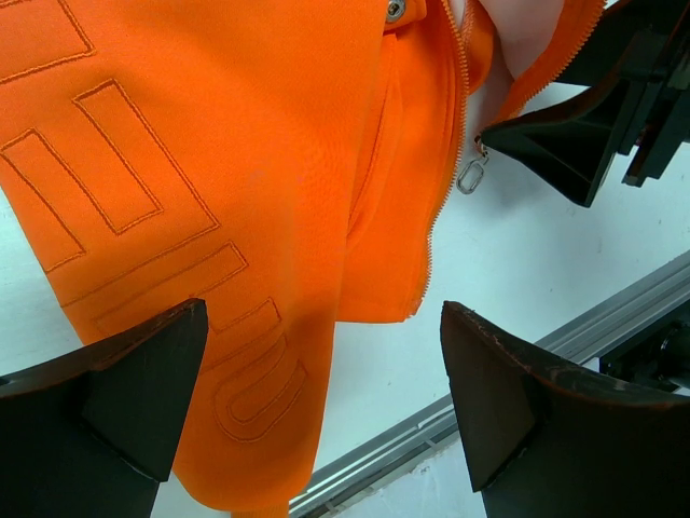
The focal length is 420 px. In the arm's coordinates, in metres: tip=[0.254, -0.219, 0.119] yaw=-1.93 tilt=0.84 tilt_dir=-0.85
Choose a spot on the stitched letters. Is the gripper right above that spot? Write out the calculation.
Stitched letters: at (179, 277)
Going straight down, the gripper lands at: (268, 279)
Gap right in the picture: about -0.040 m
Gap up in the picture: about 0.003 m
Picture right, in the arm's axes = (cos(yaw), sin(yaw)) = (cos(-1.93), sin(-1.93)) = (-0.352, -0.936)
Picture up, in the arm's axes = (-sin(yaw), cos(yaw)) = (0.936, -0.352)
Move = gap right * picture right + gap up * picture up = -0.040 * (-0.352, -0.936) + 0.003 * (0.936, -0.352) = (0.017, 0.036) m
New position = tip + move = (0.254, -0.219) + (0.017, 0.036) = (0.271, -0.183) m
Length of the move = sqrt(0.017^2 + 0.036^2) = 0.040 m
Lined up (within 0.02 m)? 0.040 >= 0.02, so no
